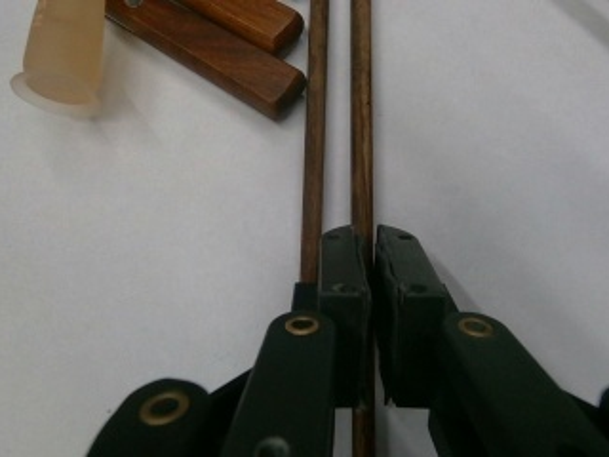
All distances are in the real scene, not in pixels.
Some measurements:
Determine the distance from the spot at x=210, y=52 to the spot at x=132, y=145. roughly 3.6 centimeters
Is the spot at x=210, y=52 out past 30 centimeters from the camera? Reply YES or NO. NO
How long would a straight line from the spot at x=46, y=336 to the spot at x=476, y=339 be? Looks like 10.5 centimeters.
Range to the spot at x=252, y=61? 12.2 centimeters from the camera.
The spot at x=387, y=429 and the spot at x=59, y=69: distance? Straight line: 12.0 centimeters.
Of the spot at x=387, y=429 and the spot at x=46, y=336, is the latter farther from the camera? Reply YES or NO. YES
